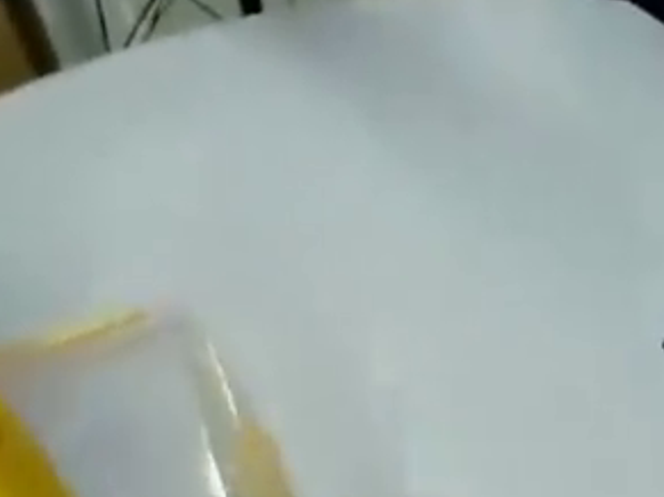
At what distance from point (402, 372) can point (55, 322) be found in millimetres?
190

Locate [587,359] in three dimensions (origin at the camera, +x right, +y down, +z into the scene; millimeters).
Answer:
(140, 51, 229)

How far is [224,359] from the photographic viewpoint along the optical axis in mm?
226

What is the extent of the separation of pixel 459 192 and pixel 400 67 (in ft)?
0.566

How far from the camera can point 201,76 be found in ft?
1.367

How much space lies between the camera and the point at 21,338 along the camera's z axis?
0.230m

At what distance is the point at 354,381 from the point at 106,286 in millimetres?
150

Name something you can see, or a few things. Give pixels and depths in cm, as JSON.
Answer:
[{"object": "container", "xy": [156, 495], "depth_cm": 17.9}, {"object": "table", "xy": [555, 176], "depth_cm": 32.5}]

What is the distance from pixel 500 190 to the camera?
0.310 meters

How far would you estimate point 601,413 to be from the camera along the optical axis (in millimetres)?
209

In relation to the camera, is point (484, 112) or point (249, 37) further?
point (249, 37)

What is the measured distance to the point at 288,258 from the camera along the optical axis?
0.879 feet

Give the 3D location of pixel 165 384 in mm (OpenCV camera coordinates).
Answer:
(-79, 65, 216)

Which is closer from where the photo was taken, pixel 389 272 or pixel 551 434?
pixel 551 434

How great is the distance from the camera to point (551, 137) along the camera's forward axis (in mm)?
357

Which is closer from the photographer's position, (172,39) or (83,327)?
(83,327)

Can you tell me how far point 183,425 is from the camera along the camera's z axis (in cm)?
20.2

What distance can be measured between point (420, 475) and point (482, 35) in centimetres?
46.5
